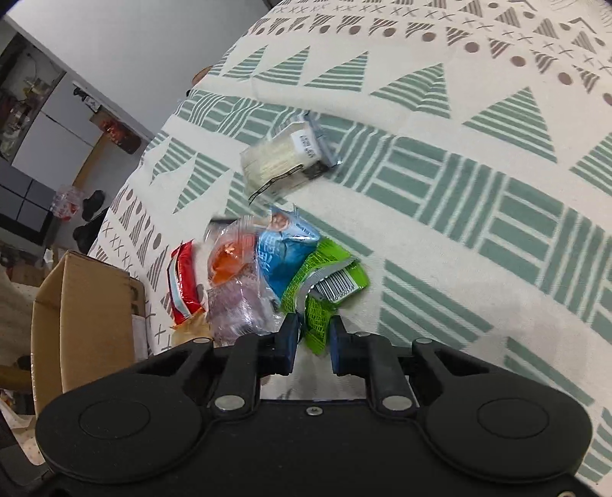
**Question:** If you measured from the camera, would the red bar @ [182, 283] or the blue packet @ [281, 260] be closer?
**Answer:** The blue packet.

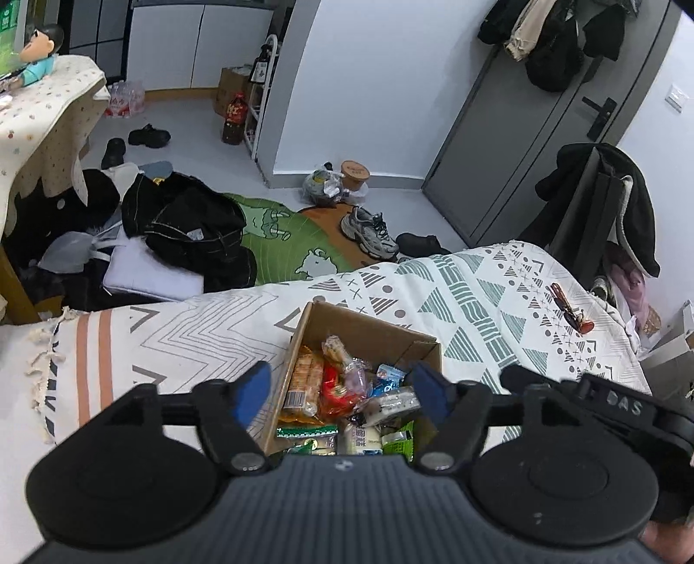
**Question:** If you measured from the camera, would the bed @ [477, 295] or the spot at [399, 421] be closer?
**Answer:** The spot at [399, 421].

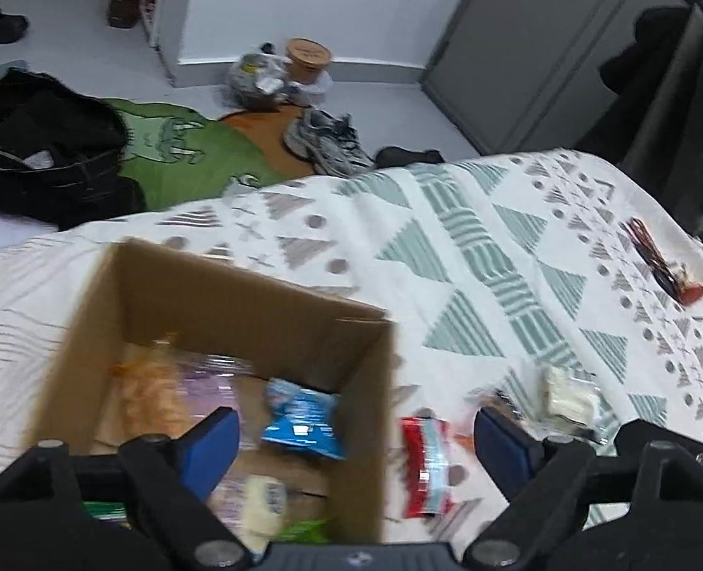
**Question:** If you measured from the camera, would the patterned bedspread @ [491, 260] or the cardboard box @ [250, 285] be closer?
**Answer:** The cardboard box.

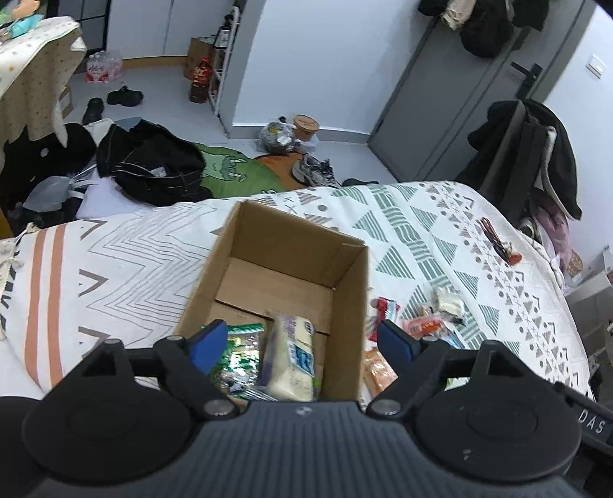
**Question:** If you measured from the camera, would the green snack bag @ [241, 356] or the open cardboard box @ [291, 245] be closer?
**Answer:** The green snack bag.

